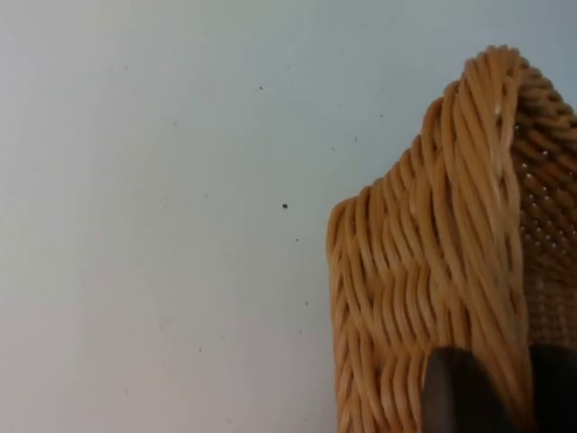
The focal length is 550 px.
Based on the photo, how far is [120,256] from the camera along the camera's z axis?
19.6cm

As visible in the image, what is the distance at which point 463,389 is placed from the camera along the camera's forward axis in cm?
9.5

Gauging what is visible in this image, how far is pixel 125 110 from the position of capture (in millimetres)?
213

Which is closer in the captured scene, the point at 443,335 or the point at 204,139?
the point at 443,335

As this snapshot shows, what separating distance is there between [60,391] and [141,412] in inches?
1.03

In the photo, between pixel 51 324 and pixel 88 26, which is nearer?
pixel 51 324

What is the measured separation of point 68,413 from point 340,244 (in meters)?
0.10

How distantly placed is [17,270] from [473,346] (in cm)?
13.8

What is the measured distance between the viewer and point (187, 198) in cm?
21.7

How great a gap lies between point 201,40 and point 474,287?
0.553 feet

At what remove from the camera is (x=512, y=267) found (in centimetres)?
13.3

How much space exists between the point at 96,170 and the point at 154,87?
4.5cm

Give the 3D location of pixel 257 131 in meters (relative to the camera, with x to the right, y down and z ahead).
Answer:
(-0.015, -0.042, 0.241)

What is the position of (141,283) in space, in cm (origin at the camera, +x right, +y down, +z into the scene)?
(-5.3, 2.0, 19.7)

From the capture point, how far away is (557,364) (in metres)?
0.11

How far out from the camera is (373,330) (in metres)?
0.16

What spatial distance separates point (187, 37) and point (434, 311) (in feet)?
0.54

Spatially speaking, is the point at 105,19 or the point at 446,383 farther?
the point at 105,19

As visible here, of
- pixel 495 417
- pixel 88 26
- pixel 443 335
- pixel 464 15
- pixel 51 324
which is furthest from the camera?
pixel 464 15

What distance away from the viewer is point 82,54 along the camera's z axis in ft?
0.69

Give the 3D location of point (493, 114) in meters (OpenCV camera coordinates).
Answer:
(0.051, -0.028, 0.141)

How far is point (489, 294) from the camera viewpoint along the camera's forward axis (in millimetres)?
129

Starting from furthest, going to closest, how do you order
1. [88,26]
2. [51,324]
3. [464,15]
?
[464,15]
[88,26]
[51,324]
